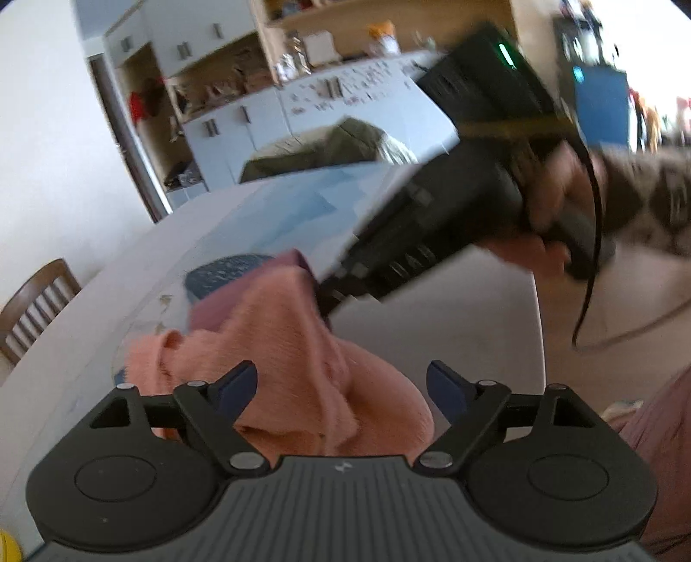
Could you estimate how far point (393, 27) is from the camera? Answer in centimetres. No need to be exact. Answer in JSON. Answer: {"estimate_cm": 164}
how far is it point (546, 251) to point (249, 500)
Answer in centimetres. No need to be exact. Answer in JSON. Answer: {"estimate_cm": 19}
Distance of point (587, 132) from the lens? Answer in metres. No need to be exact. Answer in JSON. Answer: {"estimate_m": 1.39}
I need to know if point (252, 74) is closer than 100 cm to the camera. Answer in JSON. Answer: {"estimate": false}
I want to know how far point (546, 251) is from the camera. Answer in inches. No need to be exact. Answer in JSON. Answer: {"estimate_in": 6}
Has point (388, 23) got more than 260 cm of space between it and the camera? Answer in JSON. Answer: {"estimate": false}
